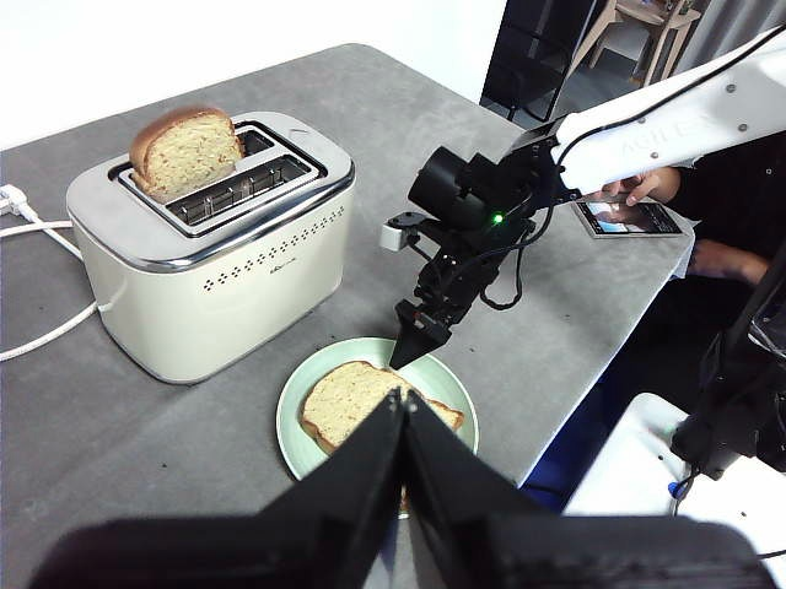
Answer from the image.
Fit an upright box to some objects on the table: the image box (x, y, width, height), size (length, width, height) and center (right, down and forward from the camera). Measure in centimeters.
1. white toaster: [66, 112, 289, 271], [24.0, 14.7, 18.2], [-16.8, -4.0, 57.1] cm

